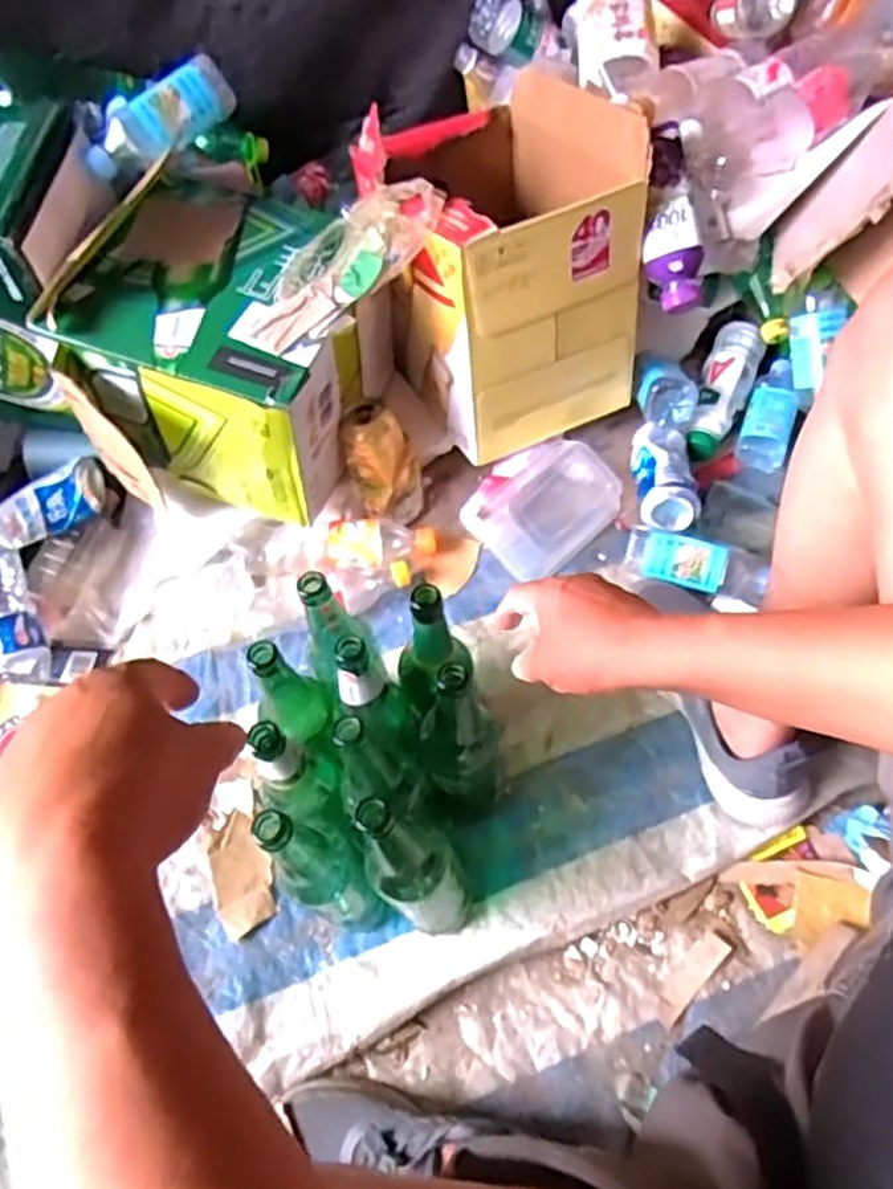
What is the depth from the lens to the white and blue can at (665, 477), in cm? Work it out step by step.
Edges: (652, 423), (675, 532)
Physical size across the view ≈ 12.8 cm
Apparent size = √((675 - 652)² + (532 - 423)²) = 111 px
Focal length ≈ 800 px
Distance from the camera = focal length · physical size / apparent size = 800 · 12.8 / 111 = 92.3 cm
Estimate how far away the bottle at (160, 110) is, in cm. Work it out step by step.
Edges: (87, 161), (226, 80)
Physical size across the view ≈ 16.9 cm
Apparent size = √((226 - 87)² + (161 - 80)²) = 161 px
Distance from the camera = focal length · physical size / apparent size = 800 · 16.9 / 161 = 84.0 cm
